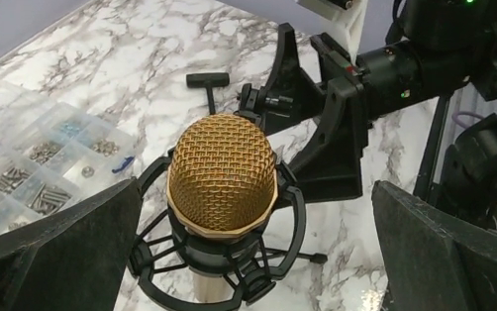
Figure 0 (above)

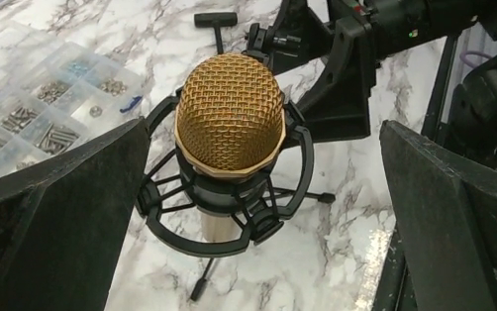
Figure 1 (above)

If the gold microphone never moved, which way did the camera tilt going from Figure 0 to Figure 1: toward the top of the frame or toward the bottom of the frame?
Toward the bottom of the frame
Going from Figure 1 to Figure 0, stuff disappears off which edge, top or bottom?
Bottom
